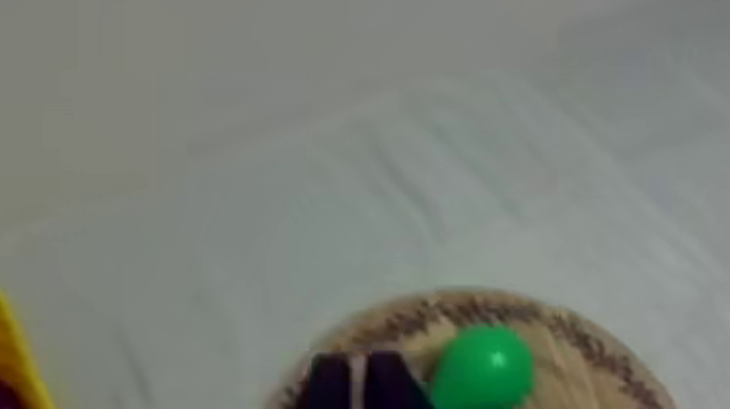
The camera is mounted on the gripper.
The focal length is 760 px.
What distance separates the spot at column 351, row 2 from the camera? ~64.2 centimetres
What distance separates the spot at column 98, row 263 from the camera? ~62.8 centimetres
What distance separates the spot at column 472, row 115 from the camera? ~76.7 centimetres
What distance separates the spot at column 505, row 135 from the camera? ~74.9 centimetres
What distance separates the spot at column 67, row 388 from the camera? ~53.7 centimetres
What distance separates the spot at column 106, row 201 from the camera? ~64.2 centimetres
